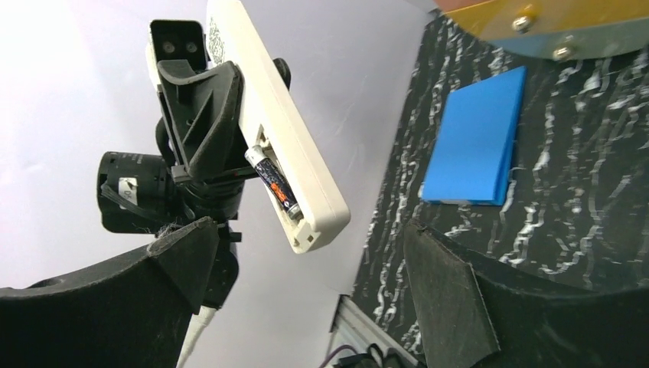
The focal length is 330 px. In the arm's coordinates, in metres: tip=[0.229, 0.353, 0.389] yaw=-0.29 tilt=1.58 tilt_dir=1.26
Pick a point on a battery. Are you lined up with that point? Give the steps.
Battery: pixel (273, 179)
Spot straight below the gripper: (307, 226)
Offset right in the picture ≈ -0.002 m
Offset up in the picture ≈ 0.022 m
Picture right, in the arm's axes = (cos(yaw), sin(yaw)) = (cos(-0.29), sin(-0.29)) = (0.958, -0.286)
Picture up, in the arm's axes = (-sin(yaw), cos(yaw)) = (0.286, 0.958)
Move = offset right × picture right + offset up × picture up = -0.002 × (0.958, -0.286) + 0.022 × (0.286, 0.958) = (0.004, 0.022) m
Target = tip + move = (0.229, 0.353) + (0.004, 0.022) = (0.233, 0.375) m
Distance to move = √(0.004² + 0.022²) = 0.022 m
Lined up (within 0.02 m)? 0.022 ≥ 0.02, so no
